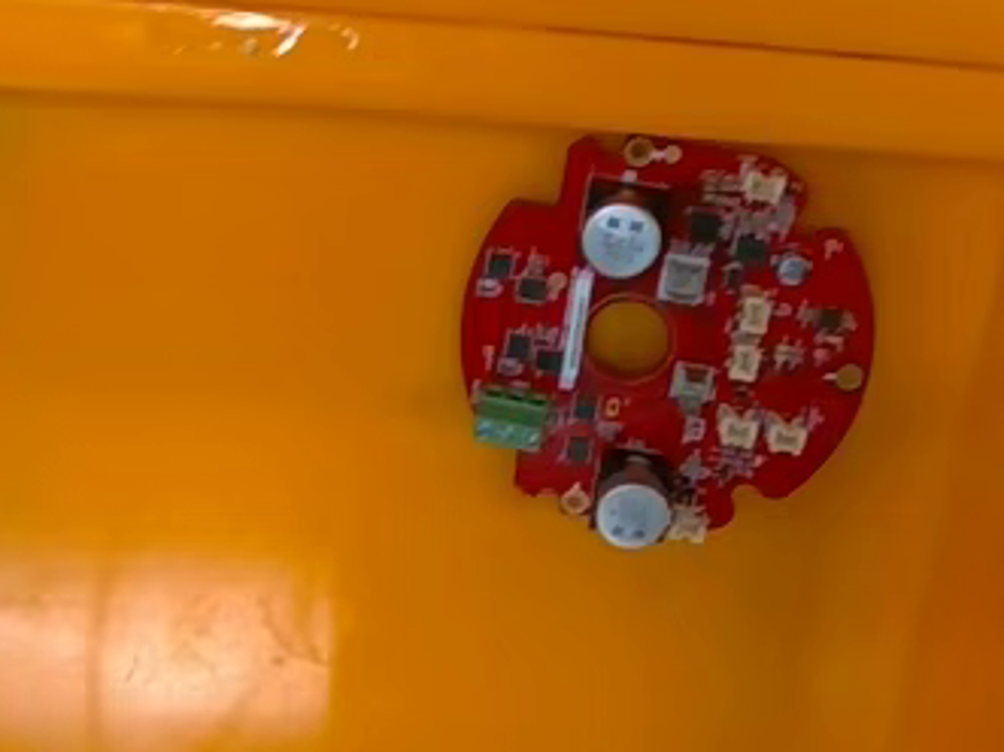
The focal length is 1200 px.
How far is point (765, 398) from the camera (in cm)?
26.7
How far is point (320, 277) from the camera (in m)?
0.261
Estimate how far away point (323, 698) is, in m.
0.299
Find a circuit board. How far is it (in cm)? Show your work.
Position in the image: (768, 347)
Edge pixels: (462, 341), (872, 341)
Span in pixels = 872 - 462 = 410 px
Real span ≈ 9.1 cm
Depth = focal length × real span / span in pixels = 1200 × 9.1 / 410 = 26.6 cm
